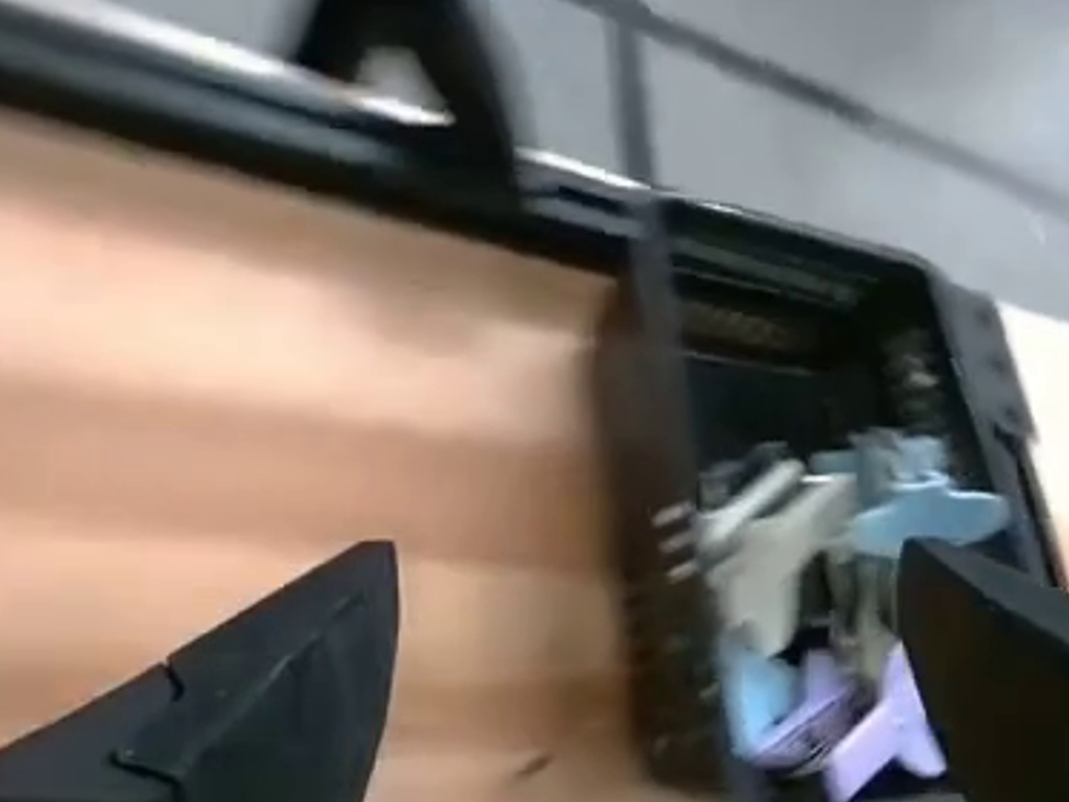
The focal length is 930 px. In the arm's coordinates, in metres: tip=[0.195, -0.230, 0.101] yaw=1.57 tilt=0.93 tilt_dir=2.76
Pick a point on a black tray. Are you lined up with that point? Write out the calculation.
Black tray: at (663, 531)
Spot straight below the gripper: (378, 729)
Offset right in the image ≈ 0.054 m
Offset up in the image ≈ 0.044 m
Image right, in the arm's axes = (cos(yaw), sin(yaw)) = (cos(1.57), sin(1.57)) = (0.001, 1.000)
Image up, in the arm's axes = (-sin(yaw), cos(yaw)) = (-1.000, 0.001)
Move = offset right · image right + offset up · image up = 0.054 · (0.001, 1.000) + 0.044 · (-1.000, 0.001) = (-0.044, 0.054) m
Target = tip + move = (0.195, -0.230) + (-0.044, 0.054) = (0.151, -0.176) m
Distance to move = √((-0.044)² + 0.054²) = 0.070 m
Lined up (within 0.02 m)? 0.070 ≥ 0.02, so no
